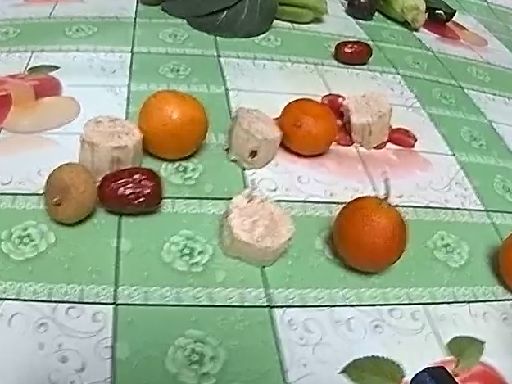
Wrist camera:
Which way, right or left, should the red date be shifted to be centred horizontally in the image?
right
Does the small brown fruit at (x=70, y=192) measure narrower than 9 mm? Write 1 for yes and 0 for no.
0
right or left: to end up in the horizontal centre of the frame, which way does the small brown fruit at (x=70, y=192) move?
right
